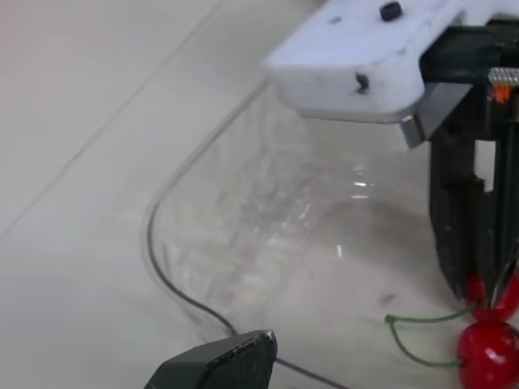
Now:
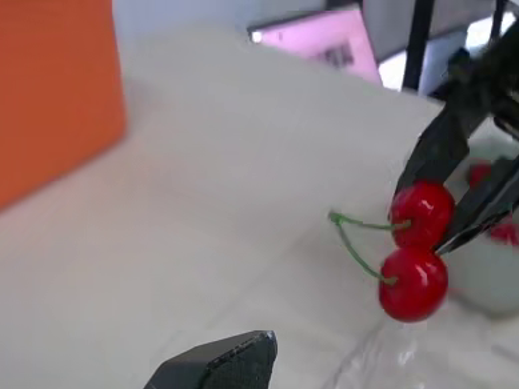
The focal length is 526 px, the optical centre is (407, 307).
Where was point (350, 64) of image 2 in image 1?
out of view
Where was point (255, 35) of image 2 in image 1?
out of view
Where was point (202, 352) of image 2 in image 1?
on the gripper
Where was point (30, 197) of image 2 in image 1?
out of view
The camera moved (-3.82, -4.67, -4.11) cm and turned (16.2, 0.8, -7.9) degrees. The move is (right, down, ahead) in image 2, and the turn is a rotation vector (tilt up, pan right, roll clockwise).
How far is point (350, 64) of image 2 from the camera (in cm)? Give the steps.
In image 1: out of view, so can't triangulate
Estimated depth: about 102.2 cm
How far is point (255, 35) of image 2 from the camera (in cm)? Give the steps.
In image 1: out of view, so can't triangulate
Estimated depth: about 84.5 cm
